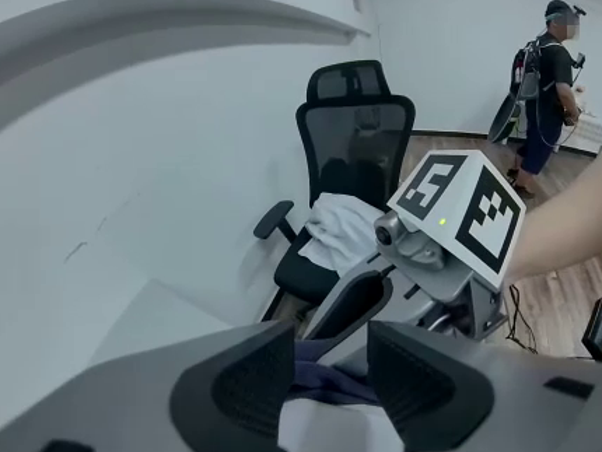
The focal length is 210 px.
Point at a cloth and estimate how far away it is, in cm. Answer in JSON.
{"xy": [339, 223], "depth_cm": 90.5}
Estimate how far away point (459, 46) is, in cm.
190.9
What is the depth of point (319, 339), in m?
0.164
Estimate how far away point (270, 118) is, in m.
0.980
